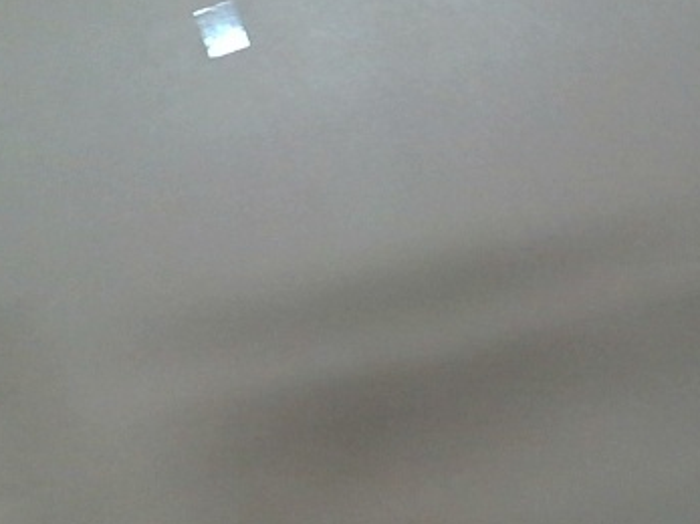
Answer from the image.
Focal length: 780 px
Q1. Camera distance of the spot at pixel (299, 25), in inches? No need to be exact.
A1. approximately 20in

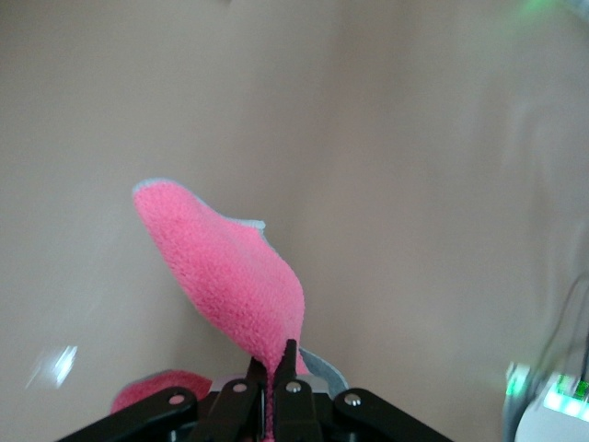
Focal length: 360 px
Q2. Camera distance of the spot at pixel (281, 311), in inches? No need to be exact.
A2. approximately 6in

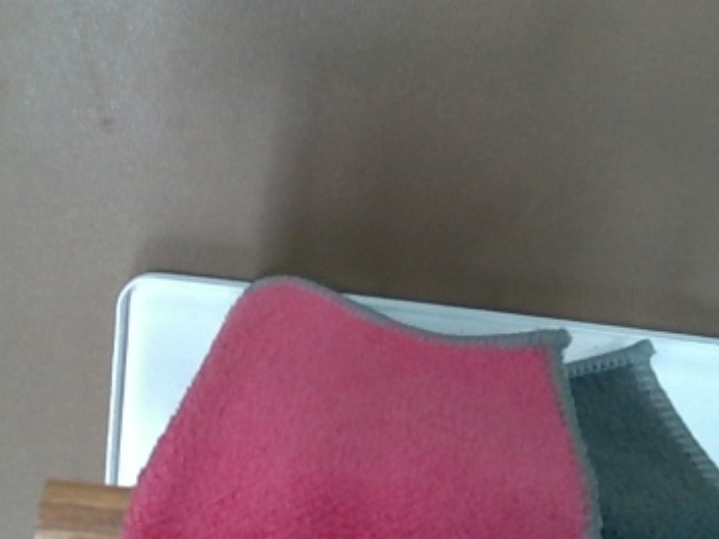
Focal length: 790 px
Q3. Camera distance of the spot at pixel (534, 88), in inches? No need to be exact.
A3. approximately 10in

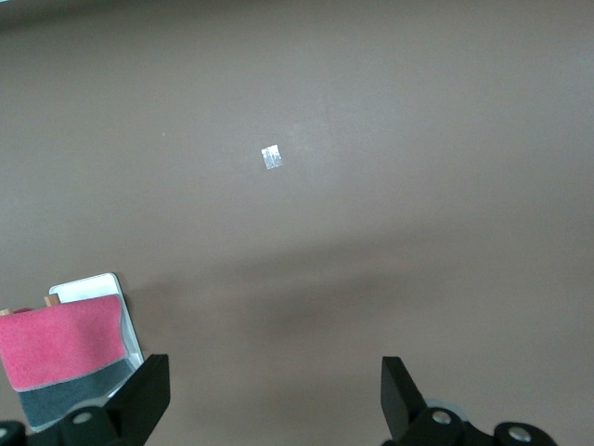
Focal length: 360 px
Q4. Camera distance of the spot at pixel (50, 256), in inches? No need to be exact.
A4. approximately 22in

